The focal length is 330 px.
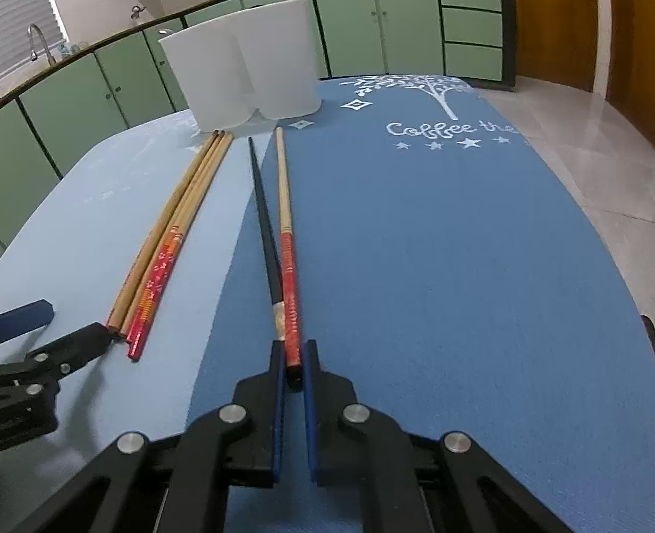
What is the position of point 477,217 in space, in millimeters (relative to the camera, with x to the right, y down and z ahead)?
(88, -28, 175)

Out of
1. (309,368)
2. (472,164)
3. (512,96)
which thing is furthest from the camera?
(512,96)

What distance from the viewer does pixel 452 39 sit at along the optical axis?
4.868ft

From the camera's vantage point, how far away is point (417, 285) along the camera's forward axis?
5.93 inches

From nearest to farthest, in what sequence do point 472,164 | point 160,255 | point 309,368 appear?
1. point 309,368
2. point 160,255
3. point 472,164

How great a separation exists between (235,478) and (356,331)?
85 mm

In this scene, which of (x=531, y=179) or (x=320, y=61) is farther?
(x=320, y=61)

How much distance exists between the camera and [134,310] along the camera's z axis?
0.158 meters

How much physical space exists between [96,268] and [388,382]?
214mm

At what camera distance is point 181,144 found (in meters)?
0.317

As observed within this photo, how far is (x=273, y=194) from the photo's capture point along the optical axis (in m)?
0.217

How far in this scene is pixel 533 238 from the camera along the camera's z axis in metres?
0.158

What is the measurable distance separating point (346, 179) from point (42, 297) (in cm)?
25.6

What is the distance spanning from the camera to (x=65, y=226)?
10.03 inches

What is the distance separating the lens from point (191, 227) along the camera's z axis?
0.681 ft

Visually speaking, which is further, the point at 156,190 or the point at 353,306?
the point at 156,190

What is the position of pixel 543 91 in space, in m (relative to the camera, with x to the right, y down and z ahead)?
(1.535, -1.197, 1.651)

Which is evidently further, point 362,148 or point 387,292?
point 362,148

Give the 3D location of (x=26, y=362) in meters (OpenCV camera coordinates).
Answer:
(-0.130, 0.043, 0.092)

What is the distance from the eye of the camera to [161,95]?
63.93 inches

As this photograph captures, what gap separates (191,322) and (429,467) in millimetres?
131

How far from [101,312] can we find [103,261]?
5.4cm

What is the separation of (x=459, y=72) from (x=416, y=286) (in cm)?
206.6
